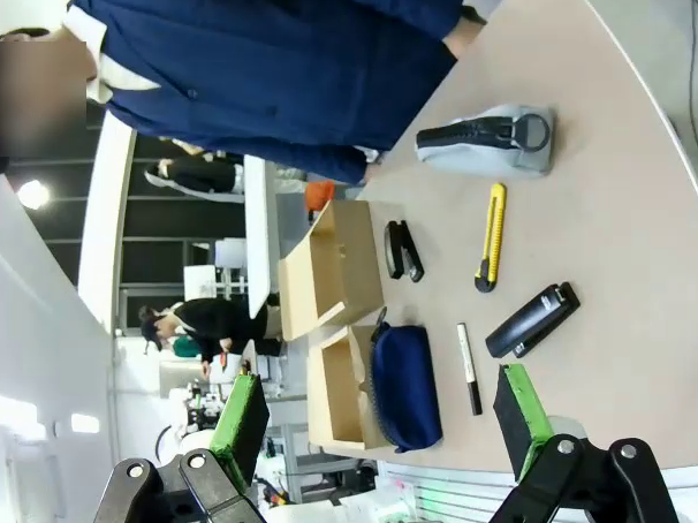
**Question:** Estimate the distance from the camera to point [39, 489]. Use centimeters. Round it. Say it as you would aloud.
**Answer:** Two hundred fourteen centimetres

**Question:** Compared with point [342, 280], is point [200, 289] closer to the camera? Return a boolean.
**Answer:** False

**Question:** ok so point [111, 448] and point [295, 297], which one is further away from the camera in this shot
**Answer:** Point [111, 448]

**Question:** In terms of depth, which comes first from the camera: point [380, 197] or point [31, 194]?
**Answer:** Point [380, 197]

**Question:** How far would I have to move to get from point [295, 297] to point [380, 197] in a straight line? Use centimeters. Round it. Say it as you would aloud.
**Answer:** Thirty-nine centimetres

**Question:** Point [31, 194] is how far from point [200, 289]? Use centimeters. Round it. Say it as you would aloud.
**Answer:** Two hundred sixty-three centimetres

